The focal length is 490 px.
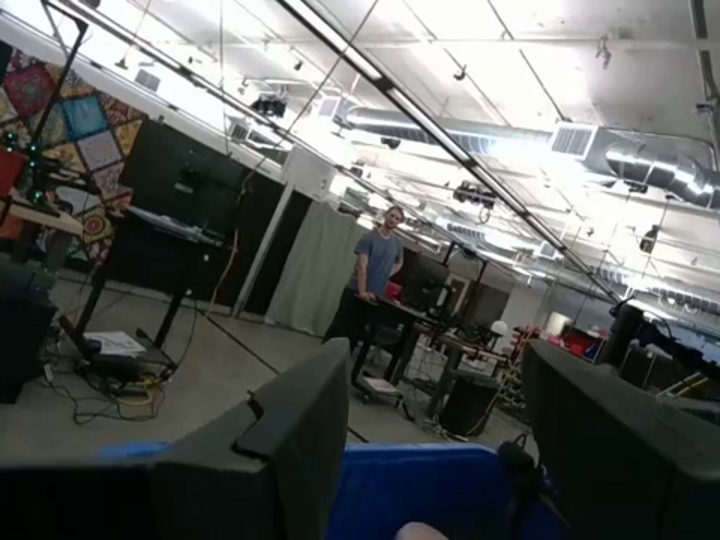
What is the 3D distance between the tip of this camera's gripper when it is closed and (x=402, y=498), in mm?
510

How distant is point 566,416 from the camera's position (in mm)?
81

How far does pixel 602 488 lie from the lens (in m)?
0.07

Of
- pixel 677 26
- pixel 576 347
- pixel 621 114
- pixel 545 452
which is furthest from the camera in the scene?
pixel 576 347

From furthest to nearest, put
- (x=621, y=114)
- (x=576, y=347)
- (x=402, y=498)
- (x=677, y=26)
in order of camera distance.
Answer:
(x=576, y=347) > (x=621, y=114) > (x=677, y=26) > (x=402, y=498)

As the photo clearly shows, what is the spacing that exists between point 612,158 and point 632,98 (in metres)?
0.42

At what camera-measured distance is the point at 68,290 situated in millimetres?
3882

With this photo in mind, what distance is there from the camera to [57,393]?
8.811 ft

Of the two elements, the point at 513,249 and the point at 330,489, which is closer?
the point at 330,489

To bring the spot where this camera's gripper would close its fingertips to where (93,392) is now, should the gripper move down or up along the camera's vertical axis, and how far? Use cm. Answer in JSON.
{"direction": "down", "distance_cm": 67.6}

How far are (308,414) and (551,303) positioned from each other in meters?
5.96

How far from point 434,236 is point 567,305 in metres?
1.79

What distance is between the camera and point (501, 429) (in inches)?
193.18

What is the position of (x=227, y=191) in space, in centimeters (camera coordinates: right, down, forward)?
(-90.3, -53.9, 340.2)

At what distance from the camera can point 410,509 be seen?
57.0 cm

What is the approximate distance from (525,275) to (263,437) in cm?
598.0

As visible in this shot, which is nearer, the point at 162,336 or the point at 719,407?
the point at 719,407

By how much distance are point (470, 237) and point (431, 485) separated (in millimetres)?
5479

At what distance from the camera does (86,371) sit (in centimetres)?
308.8

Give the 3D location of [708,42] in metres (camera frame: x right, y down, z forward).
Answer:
(1.918, -1.252, 2.526)

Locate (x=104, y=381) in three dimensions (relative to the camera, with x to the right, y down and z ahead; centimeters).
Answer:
(-154.9, 68.0, 304.3)

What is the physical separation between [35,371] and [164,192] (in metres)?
1.28

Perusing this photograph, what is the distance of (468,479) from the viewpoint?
0.65 metres

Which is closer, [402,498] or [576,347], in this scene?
[402,498]

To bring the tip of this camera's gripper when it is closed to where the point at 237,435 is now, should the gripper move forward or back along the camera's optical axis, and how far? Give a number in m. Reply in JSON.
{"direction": "back", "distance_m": 0.044}

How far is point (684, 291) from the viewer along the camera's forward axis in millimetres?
5107

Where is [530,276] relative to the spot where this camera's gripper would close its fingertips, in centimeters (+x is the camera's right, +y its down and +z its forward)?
(202.5, 6.1, 558.2)
